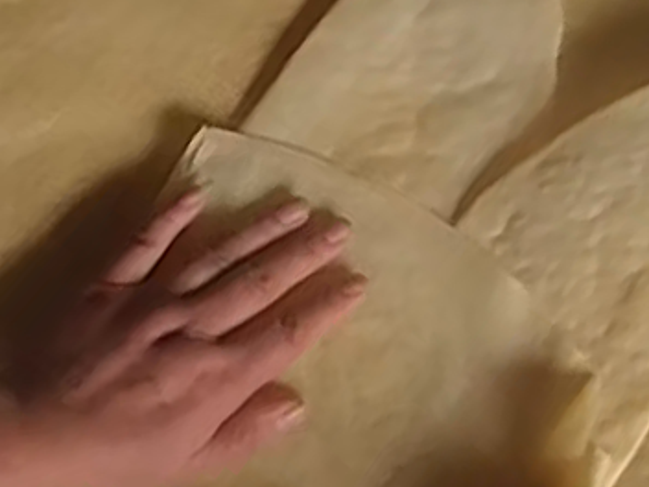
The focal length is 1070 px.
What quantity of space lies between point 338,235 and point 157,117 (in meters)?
0.112

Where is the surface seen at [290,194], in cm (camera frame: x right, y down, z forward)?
(-1.6, -2.4, 53.1)

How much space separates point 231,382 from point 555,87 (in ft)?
0.695

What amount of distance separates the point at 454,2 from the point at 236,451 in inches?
9.40

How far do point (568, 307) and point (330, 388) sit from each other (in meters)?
0.122

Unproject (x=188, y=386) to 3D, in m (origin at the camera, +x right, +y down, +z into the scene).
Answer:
(-0.058, 0.061, 0.485)

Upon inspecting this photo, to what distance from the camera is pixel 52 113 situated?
1.771 ft

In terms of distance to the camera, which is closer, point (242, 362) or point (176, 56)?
point (242, 362)

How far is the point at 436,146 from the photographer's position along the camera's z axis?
0.539 metres

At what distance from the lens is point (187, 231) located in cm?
52.3

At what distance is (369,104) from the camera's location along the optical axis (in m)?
0.539

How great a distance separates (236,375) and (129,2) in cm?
19.7

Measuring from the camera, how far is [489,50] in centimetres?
52.9

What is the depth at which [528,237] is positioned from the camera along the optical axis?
1.723ft

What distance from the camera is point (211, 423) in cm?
49.1

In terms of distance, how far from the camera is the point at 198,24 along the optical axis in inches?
21.46

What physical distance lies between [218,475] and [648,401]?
21.0 centimetres

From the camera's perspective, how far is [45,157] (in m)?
0.540

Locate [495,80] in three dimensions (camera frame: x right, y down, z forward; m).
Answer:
(0.086, -0.082, 0.531)
